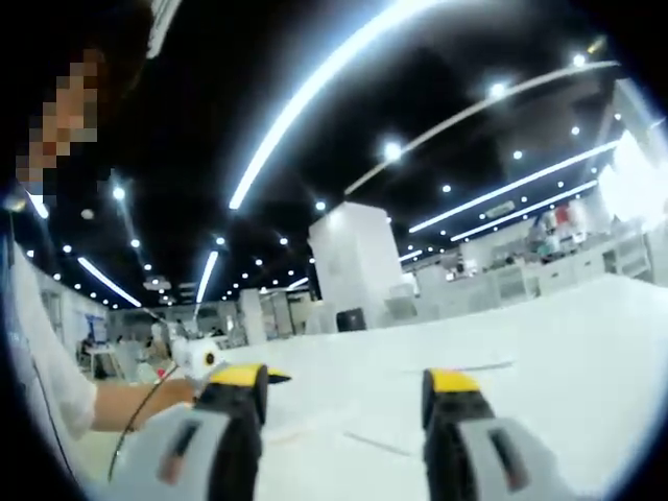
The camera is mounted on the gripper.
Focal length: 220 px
Operator: Estimate the camera's range to pixel column 389, row 194. Give it in meters.
Robot: 3.69 meters.
Operator: How far would I have to move to get from pixel column 389, row 194 to pixel column 402, row 105 in a straight line in meters?
Robot: 1.85 meters.
Operator: Is pixel column 469, row 303 at less than 2 meters from the camera?
Robot: Yes.
Operator: From the camera's point of view, which is nearer: pixel column 402, row 105 or pixel column 257, row 332?
Robot: Pixel column 402, row 105.
Operator: I want to know how far pixel column 426, row 313 is from the camera. Give it in meters.
Robot: 1.24 meters.
